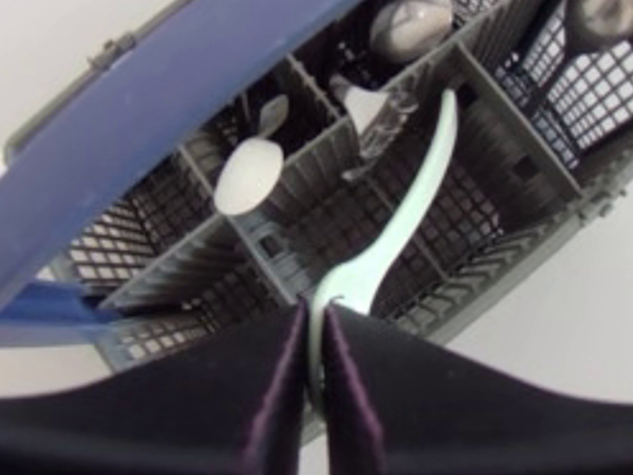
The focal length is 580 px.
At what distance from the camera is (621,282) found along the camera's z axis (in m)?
0.285

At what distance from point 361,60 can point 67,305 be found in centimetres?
13.6

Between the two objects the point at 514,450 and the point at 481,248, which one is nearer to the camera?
the point at 514,450

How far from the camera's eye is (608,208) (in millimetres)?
172

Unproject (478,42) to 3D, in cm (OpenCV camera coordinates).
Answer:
(6.1, -7.1, 20.0)

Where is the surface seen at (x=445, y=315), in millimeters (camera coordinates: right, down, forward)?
(41, 25, 180)

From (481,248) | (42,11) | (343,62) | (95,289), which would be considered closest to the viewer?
(95,289)

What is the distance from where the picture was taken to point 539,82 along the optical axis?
25.6 centimetres

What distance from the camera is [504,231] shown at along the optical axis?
0.262 meters

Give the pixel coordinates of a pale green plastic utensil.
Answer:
(396, 220)

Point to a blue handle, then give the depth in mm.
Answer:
(284, 24), 87 mm

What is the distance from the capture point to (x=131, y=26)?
1.058 ft

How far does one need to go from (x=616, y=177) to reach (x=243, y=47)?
0.141 metres

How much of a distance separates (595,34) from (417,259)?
0.138 m

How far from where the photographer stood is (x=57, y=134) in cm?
9.1

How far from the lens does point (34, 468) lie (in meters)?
0.040

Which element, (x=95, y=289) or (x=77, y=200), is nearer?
(x=77, y=200)

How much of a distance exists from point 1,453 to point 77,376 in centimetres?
29.9

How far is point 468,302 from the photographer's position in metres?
0.178
